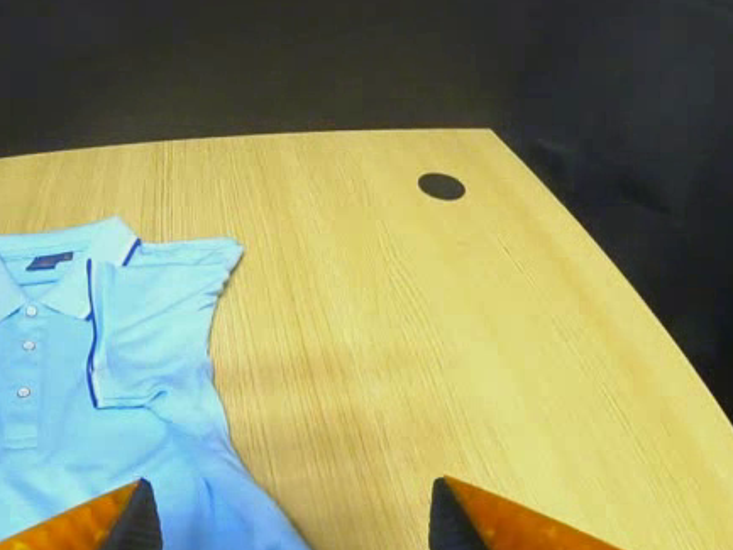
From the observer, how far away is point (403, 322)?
408mm

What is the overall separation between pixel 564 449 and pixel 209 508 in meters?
0.228

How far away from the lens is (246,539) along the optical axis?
0.253m

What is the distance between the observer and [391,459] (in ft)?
1.026

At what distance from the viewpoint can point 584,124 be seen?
0.670m

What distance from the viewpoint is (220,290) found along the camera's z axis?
0.402m

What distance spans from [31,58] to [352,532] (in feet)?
1.842

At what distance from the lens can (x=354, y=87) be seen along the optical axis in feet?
1.930

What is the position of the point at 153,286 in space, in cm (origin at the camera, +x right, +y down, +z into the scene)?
(-15.8, 1.1, 38.0)

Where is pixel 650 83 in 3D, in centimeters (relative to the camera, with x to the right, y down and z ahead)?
(37.6, -27.0, 59.0)

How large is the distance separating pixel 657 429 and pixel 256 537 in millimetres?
290

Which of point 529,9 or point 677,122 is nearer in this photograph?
point 529,9

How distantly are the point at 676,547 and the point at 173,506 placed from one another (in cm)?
31.8

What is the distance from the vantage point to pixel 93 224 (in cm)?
44.2

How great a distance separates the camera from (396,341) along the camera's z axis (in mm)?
392

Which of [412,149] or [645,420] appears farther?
[412,149]

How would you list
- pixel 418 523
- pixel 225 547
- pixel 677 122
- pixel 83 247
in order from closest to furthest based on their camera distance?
pixel 225 547 → pixel 418 523 → pixel 83 247 → pixel 677 122

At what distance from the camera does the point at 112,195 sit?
0.494 meters

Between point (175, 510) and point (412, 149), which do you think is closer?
point (175, 510)

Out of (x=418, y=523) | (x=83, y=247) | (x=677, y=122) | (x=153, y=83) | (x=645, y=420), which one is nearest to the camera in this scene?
(x=418, y=523)

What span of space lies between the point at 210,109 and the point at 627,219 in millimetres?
586

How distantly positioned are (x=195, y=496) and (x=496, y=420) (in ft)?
0.651

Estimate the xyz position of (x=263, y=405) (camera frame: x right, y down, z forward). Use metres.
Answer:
(-0.064, 0.095, 0.331)
